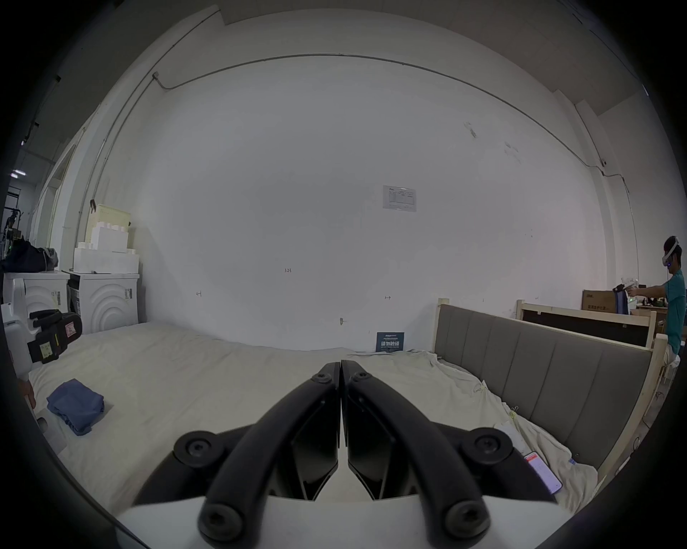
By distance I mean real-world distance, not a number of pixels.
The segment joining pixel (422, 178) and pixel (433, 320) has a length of 0.96m.
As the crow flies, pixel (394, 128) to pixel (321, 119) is 0.55m.
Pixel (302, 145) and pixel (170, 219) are 1.16m apart.
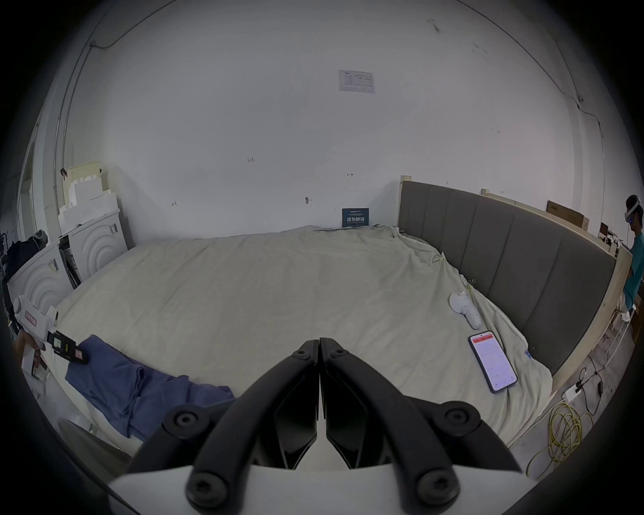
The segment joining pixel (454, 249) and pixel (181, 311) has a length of 0.95m.
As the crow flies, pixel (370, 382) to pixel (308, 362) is 0.03m.
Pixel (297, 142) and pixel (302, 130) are 0.08m apart.
